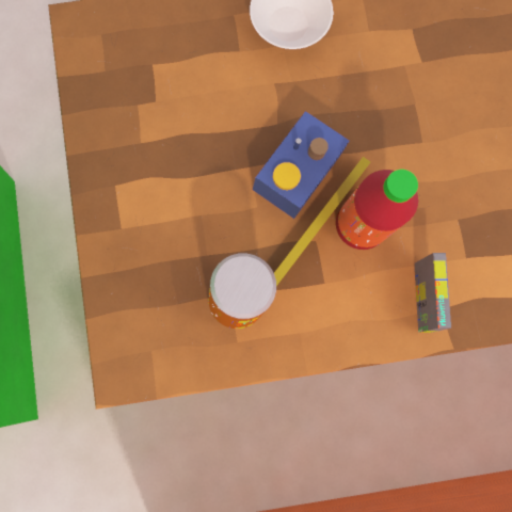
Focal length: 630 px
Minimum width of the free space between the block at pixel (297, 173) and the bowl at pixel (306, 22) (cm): 8.8 centimeters
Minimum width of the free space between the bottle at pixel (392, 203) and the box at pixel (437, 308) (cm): 4.5 centimeters
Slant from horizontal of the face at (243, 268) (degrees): 0 degrees
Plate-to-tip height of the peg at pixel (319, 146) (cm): 1.9 centimeters
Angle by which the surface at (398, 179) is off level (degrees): 0 degrees
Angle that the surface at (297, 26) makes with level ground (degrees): 0 degrees
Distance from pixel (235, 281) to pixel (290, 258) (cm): 13.0 centimeters
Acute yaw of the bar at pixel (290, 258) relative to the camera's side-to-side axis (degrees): 53 degrees
